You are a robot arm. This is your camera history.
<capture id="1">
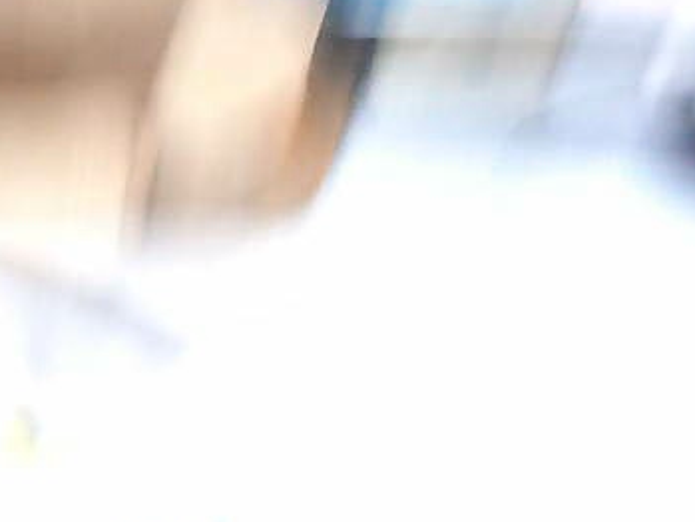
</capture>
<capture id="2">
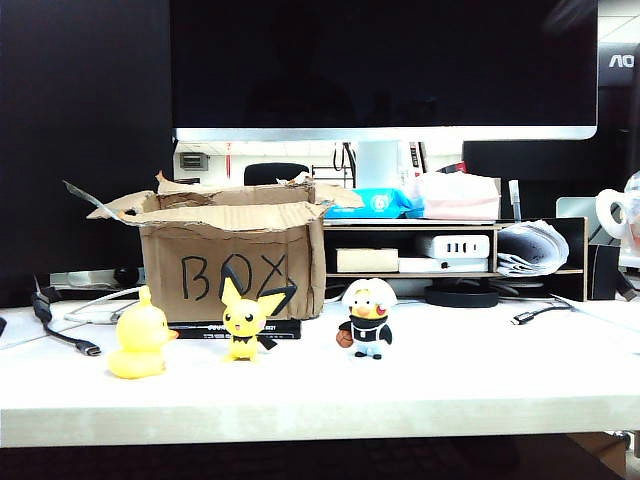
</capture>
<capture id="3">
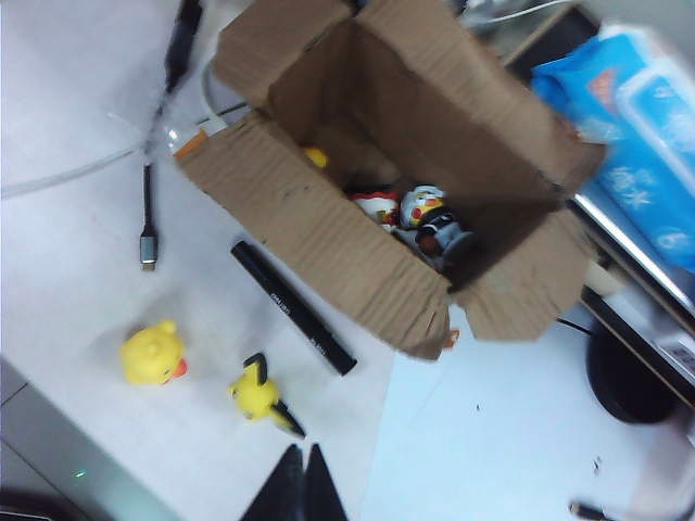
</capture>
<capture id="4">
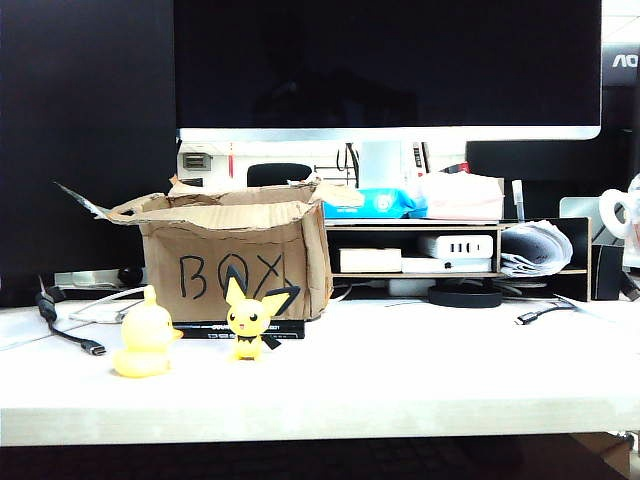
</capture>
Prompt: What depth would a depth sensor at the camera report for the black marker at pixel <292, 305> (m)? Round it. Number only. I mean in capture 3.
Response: 0.40

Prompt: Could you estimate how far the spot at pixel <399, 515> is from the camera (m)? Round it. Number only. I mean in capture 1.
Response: 0.36

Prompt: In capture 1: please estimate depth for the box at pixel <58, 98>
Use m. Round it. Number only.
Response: 0.36

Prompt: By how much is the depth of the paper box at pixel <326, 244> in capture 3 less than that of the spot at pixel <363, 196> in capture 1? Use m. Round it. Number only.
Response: 0.15

